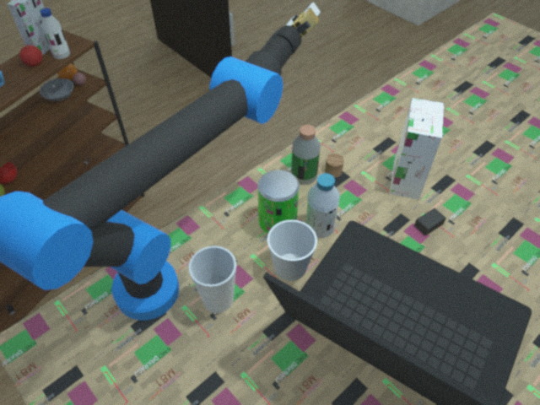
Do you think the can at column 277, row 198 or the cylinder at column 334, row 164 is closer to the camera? Out of the can at column 277, row 198 and the cylinder at column 334, row 164, closest to the camera is the can.
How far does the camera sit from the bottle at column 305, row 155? The estimated depth of the bottle at column 305, row 155 from the camera is 0.933 metres.
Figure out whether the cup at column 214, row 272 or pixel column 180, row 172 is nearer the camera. Out of pixel column 180, row 172 and the cup at column 214, row 272, closest to the camera is the cup at column 214, row 272.
